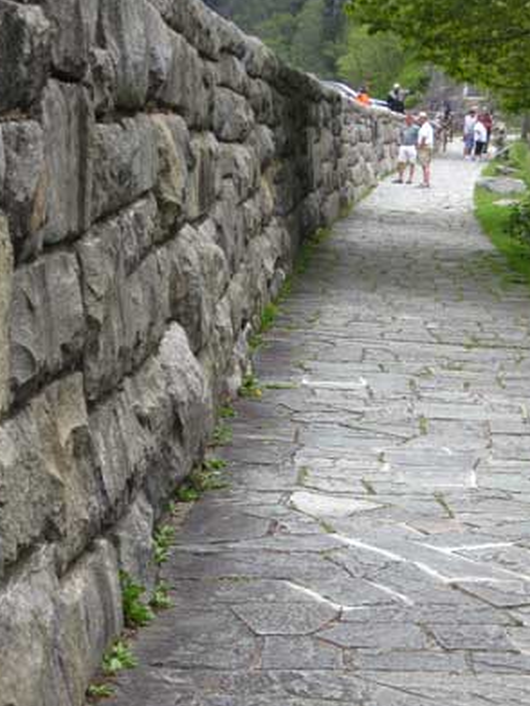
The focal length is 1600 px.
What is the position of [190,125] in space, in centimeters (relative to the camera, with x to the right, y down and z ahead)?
(-34, -102, 724)

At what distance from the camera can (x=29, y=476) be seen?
3610 mm

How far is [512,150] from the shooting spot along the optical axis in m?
46.5

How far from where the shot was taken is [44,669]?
3.57 meters

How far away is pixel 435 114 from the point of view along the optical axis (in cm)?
6785

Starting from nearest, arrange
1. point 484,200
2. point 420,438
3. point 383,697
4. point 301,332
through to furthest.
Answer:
point 383,697
point 420,438
point 301,332
point 484,200

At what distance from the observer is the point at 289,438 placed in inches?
308

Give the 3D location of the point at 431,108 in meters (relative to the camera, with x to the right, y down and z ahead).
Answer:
(7.98, -11.68, 76.83)

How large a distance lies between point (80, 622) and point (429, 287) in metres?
11.0

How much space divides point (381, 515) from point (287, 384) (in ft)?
9.89

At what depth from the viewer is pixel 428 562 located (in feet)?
18.7

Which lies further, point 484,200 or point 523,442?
point 484,200

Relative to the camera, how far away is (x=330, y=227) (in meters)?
20.1

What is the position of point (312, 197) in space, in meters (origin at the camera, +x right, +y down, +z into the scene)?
(0.53, -1.73, 17.80)

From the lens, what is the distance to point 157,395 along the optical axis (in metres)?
5.70

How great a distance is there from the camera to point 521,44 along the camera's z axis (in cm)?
1639

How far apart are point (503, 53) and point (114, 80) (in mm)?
12397

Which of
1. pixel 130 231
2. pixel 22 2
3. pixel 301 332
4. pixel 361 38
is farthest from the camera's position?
pixel 361 38

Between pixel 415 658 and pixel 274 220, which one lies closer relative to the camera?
pixel 415 658

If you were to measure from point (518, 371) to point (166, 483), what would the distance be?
15.2 feet

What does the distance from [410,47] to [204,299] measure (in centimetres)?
1118

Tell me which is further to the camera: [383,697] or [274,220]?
[274,220]

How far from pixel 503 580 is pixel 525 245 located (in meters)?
14.1
